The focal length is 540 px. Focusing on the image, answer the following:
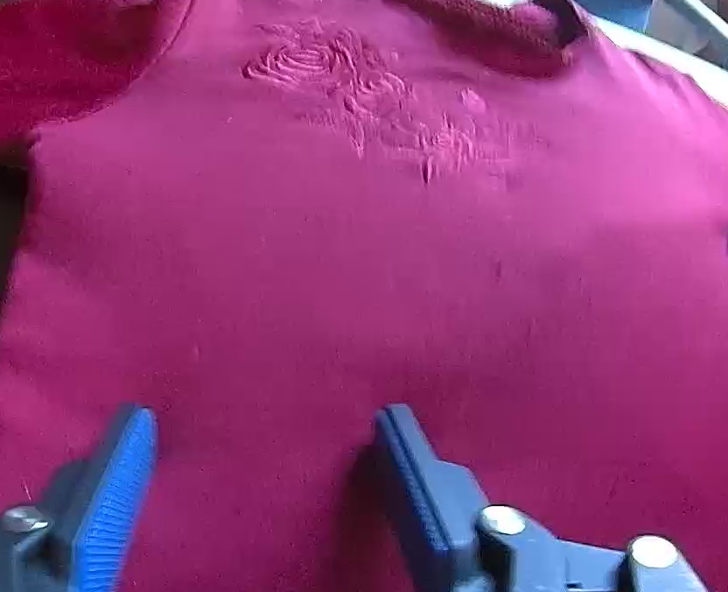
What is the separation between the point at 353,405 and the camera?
0.432 ft

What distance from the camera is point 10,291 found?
0.429ft

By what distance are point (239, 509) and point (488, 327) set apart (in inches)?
3.28

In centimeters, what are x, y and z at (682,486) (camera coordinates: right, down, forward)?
(9.4, 5.4, 12.8)

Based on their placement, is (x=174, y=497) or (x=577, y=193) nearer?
(x=174, y=497)

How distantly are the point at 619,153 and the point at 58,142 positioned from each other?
0.803ft

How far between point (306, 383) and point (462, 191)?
0.310 feet

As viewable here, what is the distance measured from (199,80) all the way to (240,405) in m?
0.15

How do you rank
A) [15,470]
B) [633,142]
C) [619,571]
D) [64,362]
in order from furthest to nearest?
[633,142], [64,362], [15,470], [619,571]

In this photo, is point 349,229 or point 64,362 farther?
point 349,229

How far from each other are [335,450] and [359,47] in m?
0.20

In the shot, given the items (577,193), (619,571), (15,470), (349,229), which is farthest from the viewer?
(577,193)

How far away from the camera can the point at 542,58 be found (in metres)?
0.27

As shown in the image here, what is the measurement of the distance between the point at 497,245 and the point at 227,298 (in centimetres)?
8.9

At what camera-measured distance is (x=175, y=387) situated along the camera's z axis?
0.13 meters

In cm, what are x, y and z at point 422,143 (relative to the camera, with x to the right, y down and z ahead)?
(2.4, -5.9, 20.2)

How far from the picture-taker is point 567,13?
0.31 m

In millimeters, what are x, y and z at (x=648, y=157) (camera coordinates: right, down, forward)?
(148, -66, 239)

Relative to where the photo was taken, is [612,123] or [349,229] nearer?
[349,229]

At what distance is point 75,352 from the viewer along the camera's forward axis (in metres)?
0.12

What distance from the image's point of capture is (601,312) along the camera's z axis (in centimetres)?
16.2

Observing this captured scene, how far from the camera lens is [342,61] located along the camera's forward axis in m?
0.23

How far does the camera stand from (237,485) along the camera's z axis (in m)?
0.12
